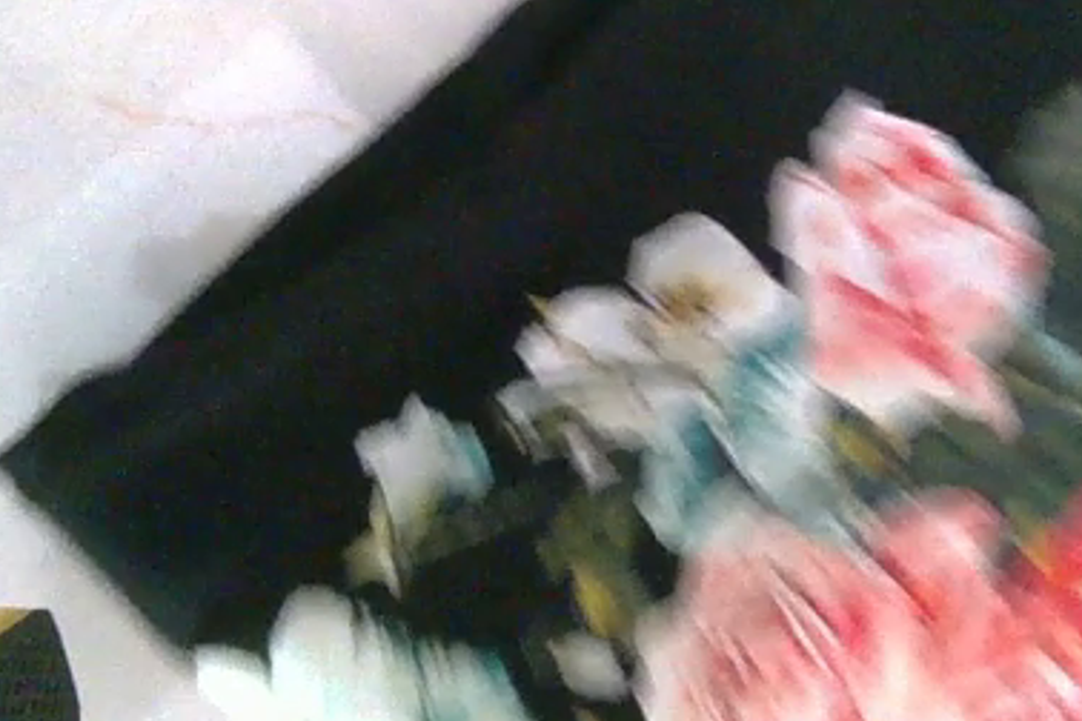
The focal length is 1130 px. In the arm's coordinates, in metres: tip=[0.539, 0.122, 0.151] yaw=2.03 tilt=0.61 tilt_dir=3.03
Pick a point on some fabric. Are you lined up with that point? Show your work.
Fabric: pixel (708, 490)
Going straight down, the gripper lands at: (427, 496)
Gap right in the picture ≈ 0.045 m
Gap up in the picture ≈ -0.001 m
Picture right, in the arm's axes = (cos(yaw), sin(yaw)) = (cos(2.03), sin(2.03)) = (-0.443, 0.896)
Picture up, in the arm's axes = (-sin(yaw), cos(yaw)) = (-0.896, -0.443)
Move = gap right × picture right + gap up × picture up = 0.045 × (-0.443, 0.896) + (-0.001) × (-0.896, -0.443) = (-0.019, 0.041) m
Target = tip + move = (0.539, 0.122) + (-0.019, 0.041) = (0.520, 0.163) m
Distance to move = √((-0.019)² + 0.041²) = 0.045 m
Lined up (within 0.02 m)? 0.045 ≥ 0.02, so no
